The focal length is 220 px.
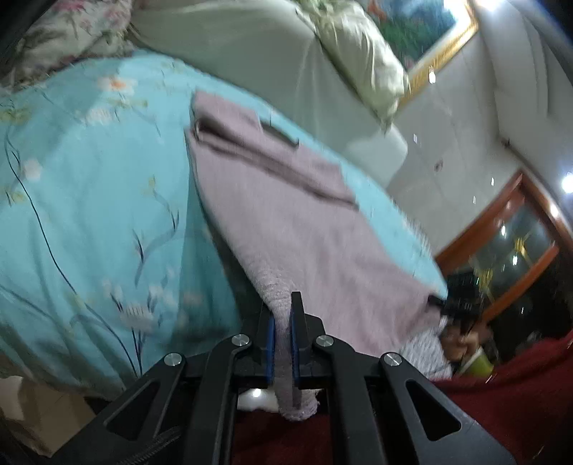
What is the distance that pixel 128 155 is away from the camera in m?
0.20

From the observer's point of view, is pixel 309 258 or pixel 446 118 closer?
pixel 309 258

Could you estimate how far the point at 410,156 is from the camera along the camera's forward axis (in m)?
1.26

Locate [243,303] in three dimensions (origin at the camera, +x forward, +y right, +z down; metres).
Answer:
(0.186, -0.033, 0.054)

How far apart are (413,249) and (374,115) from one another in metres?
0.60

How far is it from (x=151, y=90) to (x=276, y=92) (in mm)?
424

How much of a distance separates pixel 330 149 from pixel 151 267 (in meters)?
0.86

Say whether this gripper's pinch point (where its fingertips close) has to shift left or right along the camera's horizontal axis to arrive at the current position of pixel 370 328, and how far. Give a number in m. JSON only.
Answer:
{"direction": "right", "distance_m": 0.127}

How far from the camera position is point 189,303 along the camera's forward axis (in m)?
0.15

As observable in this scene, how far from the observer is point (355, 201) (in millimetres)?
563

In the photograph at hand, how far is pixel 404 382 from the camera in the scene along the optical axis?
52 mm

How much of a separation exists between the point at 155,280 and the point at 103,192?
10.1 centimetres

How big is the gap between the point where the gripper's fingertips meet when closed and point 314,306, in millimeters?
126

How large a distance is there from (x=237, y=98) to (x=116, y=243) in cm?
56.6

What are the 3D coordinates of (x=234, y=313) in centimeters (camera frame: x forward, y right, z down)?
(17.5, -4.0, 6.1)

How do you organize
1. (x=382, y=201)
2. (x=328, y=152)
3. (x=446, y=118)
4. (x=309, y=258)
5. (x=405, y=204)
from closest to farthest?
(x=309, y=258) < (x=328, y=152) < (x=382, y=201) < (x=446, y=118) < (x=405, y=204)

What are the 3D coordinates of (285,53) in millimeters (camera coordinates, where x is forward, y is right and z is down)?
(495, 12, -573)

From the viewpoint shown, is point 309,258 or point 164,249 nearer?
point 164,249

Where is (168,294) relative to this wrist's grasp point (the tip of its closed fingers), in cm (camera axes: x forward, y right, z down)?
(1.4, -8.4, 0.5)

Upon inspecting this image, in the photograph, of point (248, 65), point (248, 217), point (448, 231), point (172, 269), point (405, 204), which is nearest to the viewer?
point (172, 269)

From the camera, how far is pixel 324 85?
0.63 meters

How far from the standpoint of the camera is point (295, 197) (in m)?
0.39

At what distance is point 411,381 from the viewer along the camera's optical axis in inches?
2.06

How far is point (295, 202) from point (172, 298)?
274mm

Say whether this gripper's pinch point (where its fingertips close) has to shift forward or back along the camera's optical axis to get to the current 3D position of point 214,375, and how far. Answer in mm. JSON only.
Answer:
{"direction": "back", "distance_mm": 73}

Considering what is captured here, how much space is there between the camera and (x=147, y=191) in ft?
0.62

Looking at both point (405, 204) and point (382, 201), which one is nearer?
point (382, 201)
